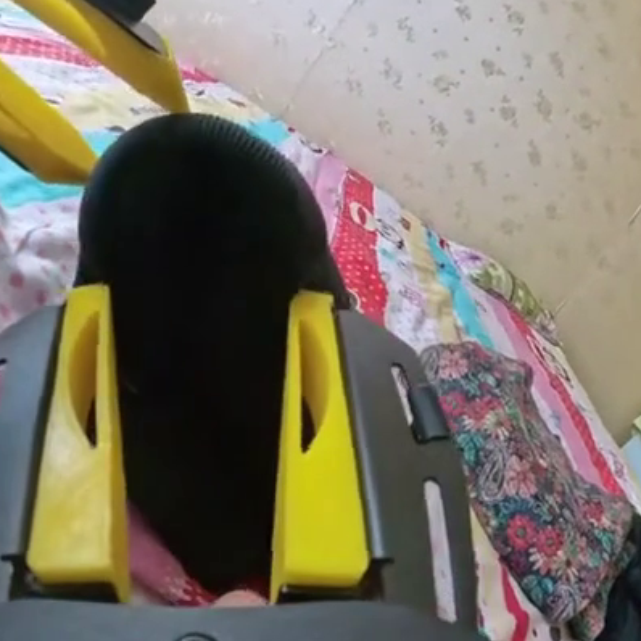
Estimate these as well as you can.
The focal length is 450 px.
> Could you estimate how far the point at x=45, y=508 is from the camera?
0.073m
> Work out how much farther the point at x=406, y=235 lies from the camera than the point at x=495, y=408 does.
0.888m
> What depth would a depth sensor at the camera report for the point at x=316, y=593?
0.079m
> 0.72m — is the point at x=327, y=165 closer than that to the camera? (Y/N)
N
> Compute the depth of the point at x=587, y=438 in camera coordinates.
1.019m
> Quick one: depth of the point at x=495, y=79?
1.487m
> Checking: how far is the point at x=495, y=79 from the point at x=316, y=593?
1.803m
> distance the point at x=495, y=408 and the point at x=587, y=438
0.754m
